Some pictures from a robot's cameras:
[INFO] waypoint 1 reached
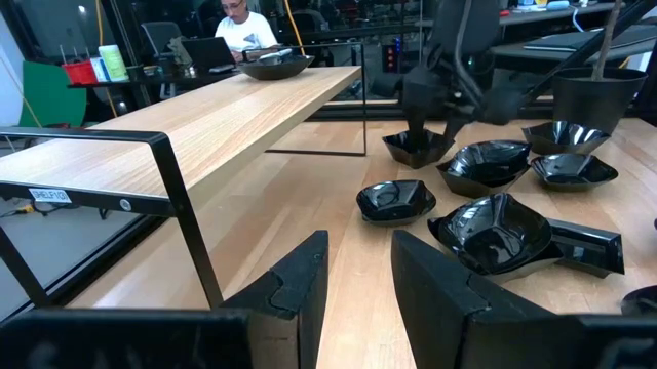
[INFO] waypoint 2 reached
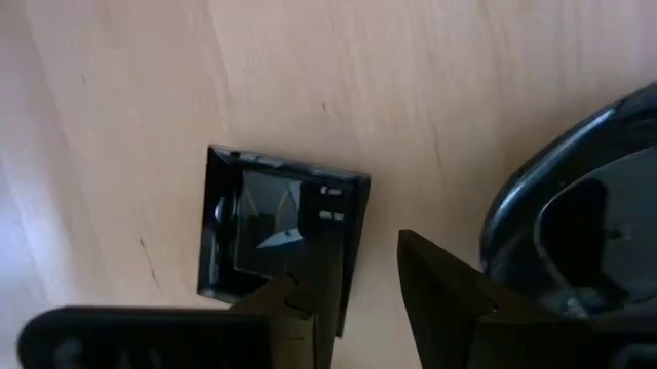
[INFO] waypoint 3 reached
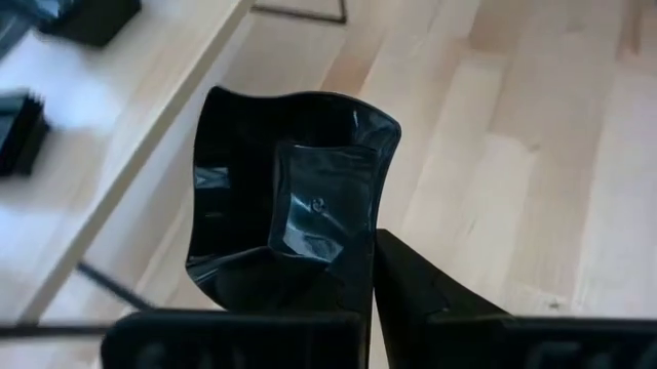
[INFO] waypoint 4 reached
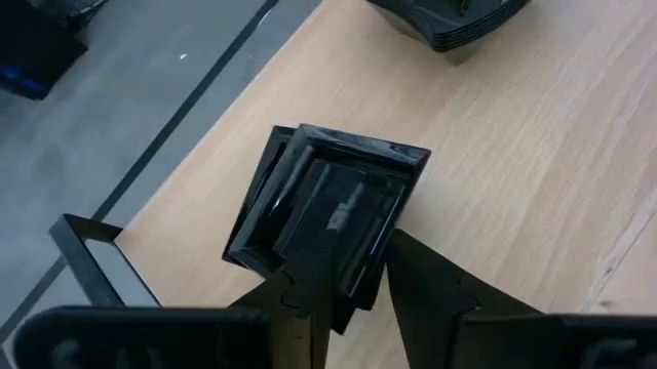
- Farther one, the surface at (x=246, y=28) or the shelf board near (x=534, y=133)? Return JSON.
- {"value": "surface at (x=246, y=28)"}
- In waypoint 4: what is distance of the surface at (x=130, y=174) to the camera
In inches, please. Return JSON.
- {"value_in": 57.8}
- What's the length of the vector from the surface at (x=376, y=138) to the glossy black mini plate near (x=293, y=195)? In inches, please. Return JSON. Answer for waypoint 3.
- {"value_in": 1.5}
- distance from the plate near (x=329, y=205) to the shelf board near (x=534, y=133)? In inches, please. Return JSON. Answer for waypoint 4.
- {"value_in": 3.7}
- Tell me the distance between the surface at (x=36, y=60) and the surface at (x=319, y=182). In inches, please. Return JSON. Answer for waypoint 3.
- {"value_in": 11.6}
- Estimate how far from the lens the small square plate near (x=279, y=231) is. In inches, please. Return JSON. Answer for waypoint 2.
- {"value_in": 5.2}
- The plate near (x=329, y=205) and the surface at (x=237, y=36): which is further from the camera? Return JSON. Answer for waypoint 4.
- {"value": "surface at (x=237, y=36)"}
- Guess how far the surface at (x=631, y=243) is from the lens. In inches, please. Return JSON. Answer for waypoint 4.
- {"value_in": 4.6}
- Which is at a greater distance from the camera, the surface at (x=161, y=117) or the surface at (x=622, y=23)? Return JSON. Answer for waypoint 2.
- {"value": "surface at (x=161, y=117)"}
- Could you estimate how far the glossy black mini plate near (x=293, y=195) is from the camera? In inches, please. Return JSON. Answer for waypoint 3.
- {"value_in": 5.2}
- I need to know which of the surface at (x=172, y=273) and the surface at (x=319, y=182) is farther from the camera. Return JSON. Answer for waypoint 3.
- {"value": "surface at (x=172, y=273)"}
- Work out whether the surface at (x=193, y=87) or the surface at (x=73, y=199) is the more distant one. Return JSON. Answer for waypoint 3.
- {"value": "surface at (x=193, y=87)"}
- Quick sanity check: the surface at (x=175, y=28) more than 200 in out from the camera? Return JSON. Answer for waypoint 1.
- {"value": false}
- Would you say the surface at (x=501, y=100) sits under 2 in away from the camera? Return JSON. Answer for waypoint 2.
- {"value": false}
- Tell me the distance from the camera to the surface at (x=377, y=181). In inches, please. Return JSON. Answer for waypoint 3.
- {"value_in": 4.8}
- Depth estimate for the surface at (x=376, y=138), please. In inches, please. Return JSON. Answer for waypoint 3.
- {"value_in": 4.9}
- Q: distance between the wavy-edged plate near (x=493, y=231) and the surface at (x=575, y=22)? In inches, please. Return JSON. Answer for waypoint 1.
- {"value_in": 47.8}
